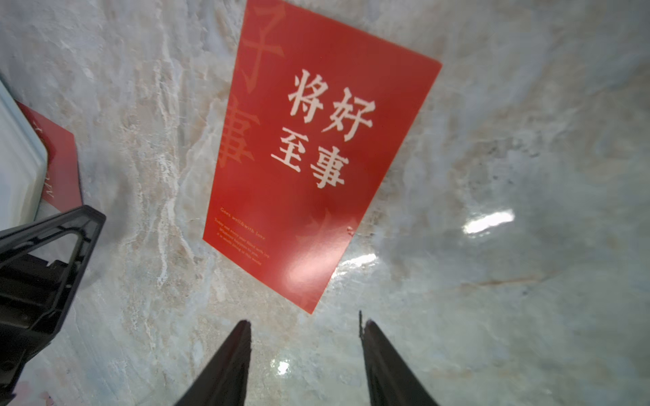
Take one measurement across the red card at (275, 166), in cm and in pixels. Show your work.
True size ≈ 15.1 cm
Edge pixels: (228, 257), (348, 26)
Size in the image = √((348 − 228)² + (257 − 26)²) = 260 px
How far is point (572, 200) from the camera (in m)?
0.090
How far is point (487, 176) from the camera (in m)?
0.098
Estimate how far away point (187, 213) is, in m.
0.173
